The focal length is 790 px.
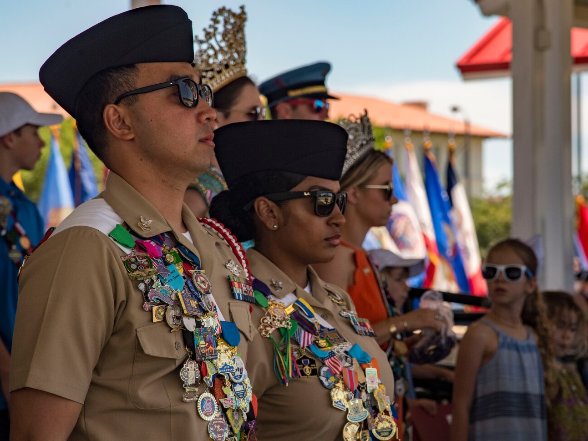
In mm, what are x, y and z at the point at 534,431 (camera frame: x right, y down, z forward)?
(1023, 894, 3341)

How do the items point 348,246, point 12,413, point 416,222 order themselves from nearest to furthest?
point 12,413 < point 348,246 < point 416,222

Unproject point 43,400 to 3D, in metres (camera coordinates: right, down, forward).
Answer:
(-0.46, 0.33, 1.44)

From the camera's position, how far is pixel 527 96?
6.15m

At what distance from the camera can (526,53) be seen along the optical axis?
6171 mm

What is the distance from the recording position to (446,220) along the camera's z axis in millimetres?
13421

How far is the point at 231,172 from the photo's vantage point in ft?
8.09

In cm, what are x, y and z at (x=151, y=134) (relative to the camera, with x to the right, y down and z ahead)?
(-31, -19, 173)

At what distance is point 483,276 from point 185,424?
2349 mm

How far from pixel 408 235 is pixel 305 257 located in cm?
1044

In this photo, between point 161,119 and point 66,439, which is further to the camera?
point 161,119

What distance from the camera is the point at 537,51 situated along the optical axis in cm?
617

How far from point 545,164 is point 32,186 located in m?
30.9

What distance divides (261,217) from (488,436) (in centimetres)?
162

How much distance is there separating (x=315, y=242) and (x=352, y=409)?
53 centimetres

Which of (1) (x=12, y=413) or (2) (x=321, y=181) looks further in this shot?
(2) (x=321, y=181)

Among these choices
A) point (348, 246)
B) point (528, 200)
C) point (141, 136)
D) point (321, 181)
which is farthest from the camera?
point (528, 200)

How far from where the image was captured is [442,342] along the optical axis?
3050 mm

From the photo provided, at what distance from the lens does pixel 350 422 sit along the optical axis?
2.12 metres

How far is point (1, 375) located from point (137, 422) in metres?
1.64

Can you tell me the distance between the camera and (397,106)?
56791 mm

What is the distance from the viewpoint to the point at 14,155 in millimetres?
3423

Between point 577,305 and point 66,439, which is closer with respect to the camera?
point 66,439
